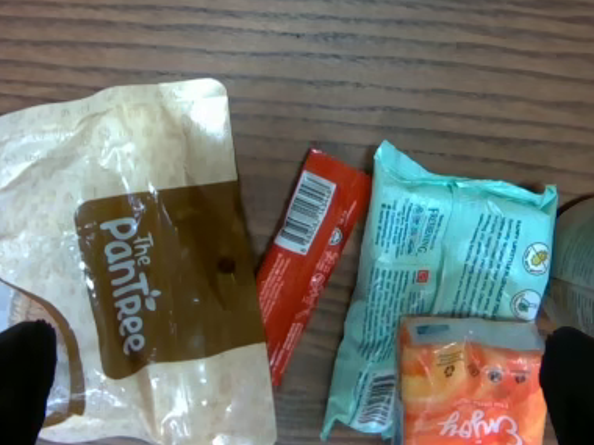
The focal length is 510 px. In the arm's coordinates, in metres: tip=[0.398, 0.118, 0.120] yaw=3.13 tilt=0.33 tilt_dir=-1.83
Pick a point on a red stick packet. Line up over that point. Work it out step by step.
Red stick packet: at (329, 200)
Spot straight below the gripper: (279, 217)
Gap right in the picture: about 0.021 m
Gap up in the picture: about 0.007 m
Picture right, in the arm's axes = (cos(yaw), sin(yaw)) = (cos(3.13), sin(3.13)) = (-1.000, 0.012)
Picture up, in the arm's axes = (-sin(yaw), cos(yaw)) = (-0.012, -1.000)
Move = gap right * picture right + gap up * picture up = 0.021 * (-1.000, 0.012) + 0.007 * (-0.012, -1.000) = (-0.021, -0.007) m
Target = tip + move = (0.398, 0.118) + (-0.021, -0.007) = (0.377, 0.111) m
Length of the move = sqrt((-0.021)^2 + (-0.007)^2) = 0.022 m
Lined up before moving (within 0.02 m)? 0.022 >= 0.02, so no
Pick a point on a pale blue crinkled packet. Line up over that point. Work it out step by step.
Pale blue crinkled packet: at (457, 242)
Spot straight below the gripper: (279, 217)
Gap right in the picture: about 0.070 m
Gap up in the picture: about -0.007 m
Picture right, in the arm's axes = (cos(yaw), sin(yaw)) = (cos(3.13), sin(3.13)) = (-1.000, 0.012)
Picture up, in the arm's axes = (-sin(yaw), cos(yaw)) = (-0.012, -1.000)
Move = gap right * picture right + gap up * picture up = 0.070 * (-1.000, 0.012) + (-0.007) * (-0.012, -1.000) = (-0.070, 0.008) m
Target = tip + move = (0.398, 0.118) + (-0.070, 0.008) = (0.328, 0.126) m
Length of the move = sqrt((-0.070)^2 + 0.008^2) = 0.070 m
Lined up before moving (within 0.02 m)? 0.070 >= 0.02, so no
